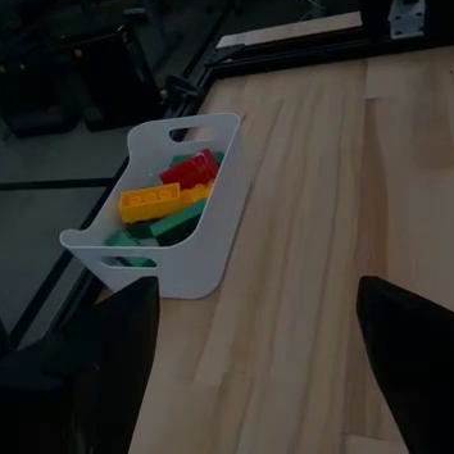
> To close up the packing gap between the gripper and the small red block @ (194, 171), which direction should the small red block @ (194, 171) be pushed, as seen from the camera, left or right?
[A] right
[B] left
[A]
> In an image editor, if I drag the gripper horizontally until it overlaps the green block @ (171, 230), which direction, left or right, do I drag?
[A] right
[B] left
[B]
